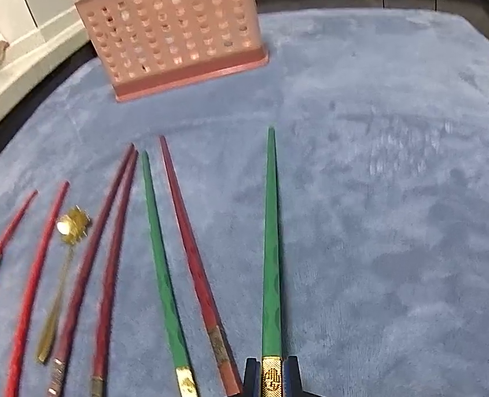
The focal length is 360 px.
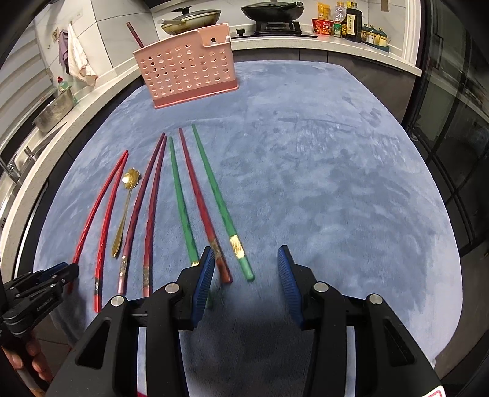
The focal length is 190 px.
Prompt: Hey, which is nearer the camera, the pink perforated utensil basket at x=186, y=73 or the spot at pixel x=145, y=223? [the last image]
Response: spot at pixel x=145, y=223

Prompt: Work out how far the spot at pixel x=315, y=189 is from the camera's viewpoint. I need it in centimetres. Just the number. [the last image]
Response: 17.9

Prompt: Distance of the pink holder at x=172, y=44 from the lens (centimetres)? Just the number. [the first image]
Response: 36.2

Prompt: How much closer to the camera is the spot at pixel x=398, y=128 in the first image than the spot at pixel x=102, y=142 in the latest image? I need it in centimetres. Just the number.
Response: 6.2

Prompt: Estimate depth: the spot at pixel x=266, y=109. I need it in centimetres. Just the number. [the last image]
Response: 26.9

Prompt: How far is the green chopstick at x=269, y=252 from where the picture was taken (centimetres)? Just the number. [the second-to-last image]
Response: 18.0

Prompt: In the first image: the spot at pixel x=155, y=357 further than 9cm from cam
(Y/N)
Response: Y

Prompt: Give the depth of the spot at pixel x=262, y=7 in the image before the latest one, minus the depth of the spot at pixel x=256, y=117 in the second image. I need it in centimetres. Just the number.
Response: 46.0

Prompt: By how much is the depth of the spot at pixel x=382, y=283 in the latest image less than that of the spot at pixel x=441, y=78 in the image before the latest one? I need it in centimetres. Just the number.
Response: 18.8

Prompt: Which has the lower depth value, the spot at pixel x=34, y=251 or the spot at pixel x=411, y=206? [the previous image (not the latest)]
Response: spot at pixel x=411, y=206

